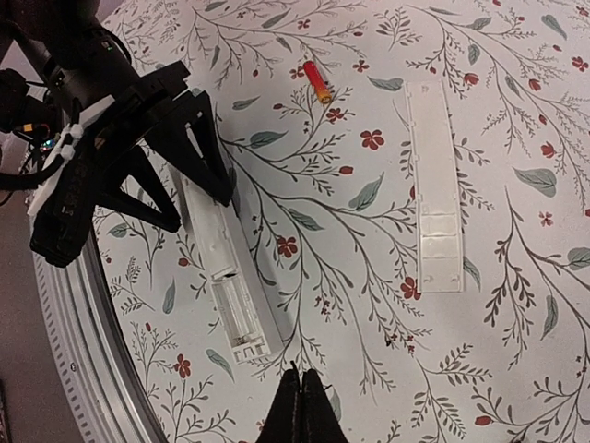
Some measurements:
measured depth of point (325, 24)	252mm
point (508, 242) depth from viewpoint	166mm
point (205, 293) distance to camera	231mm
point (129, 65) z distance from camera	172mm
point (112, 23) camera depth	428mm
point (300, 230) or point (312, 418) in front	point (312, 418)
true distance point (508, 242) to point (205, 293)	217mm
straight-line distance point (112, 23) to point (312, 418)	639mm
